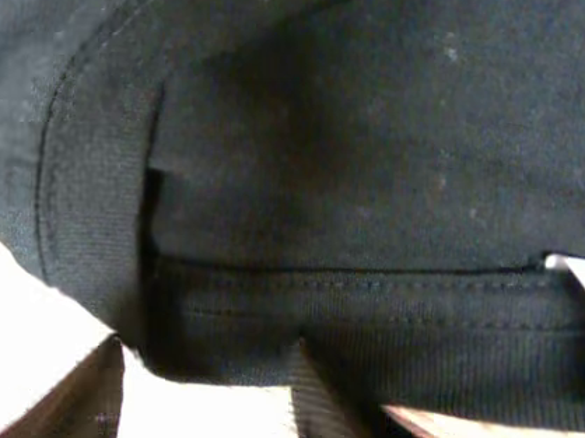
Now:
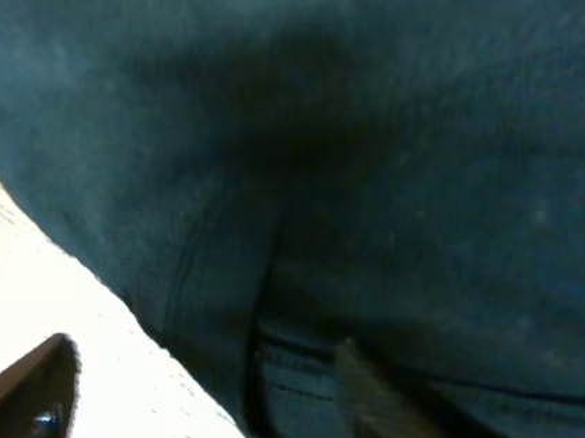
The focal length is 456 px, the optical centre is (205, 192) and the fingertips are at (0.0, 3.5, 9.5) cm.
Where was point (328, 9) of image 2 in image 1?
out of view
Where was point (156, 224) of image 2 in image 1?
out of view
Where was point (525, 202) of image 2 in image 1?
[431, 39]
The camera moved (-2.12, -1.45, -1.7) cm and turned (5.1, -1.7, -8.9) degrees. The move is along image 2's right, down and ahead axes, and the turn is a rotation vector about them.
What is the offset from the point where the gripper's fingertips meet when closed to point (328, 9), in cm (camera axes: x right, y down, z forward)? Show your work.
Same point in image 1: out of view, so can't triangulate
Depth by eye ≈ 8.8 cm
Right of the camera = (x − centre x) × depth / focal length = (328 − 205) × 8.8 / 456 = 2.4 cm
Down from the camera = (y − centre y) × depth / focal length = (9 − 192) × 8.8 / 456 = -3.5 cm
From the fingertips = (right, down, depth) − fingertips = (2.4, -3.5, 8.8) − (0.0, 3.5, 9.5) = (2.4, -7.0, -0.7) cm
Between the fingers? no
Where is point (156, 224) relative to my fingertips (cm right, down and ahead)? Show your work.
Same point in image 1: out of view, so can't triangulate
Depth by eye ≈ 9.9 cm
Right of the camera = (x − centre x) × depth / focal length = (156 − 205) × 9.9 / 456 = -1.1 cm
Down from the camera = (y − centre y) × depth / focal length = (224 − 192) × 9.9 / 456 = 0.7 cm
From the fingertips = (right, down, depth) − fingertips = (-1.1, 0.7, 9.9) − (0.0, 3.5, 9.5) = (-1.1, -2.8, 0.4) cm
Between the fingers? no
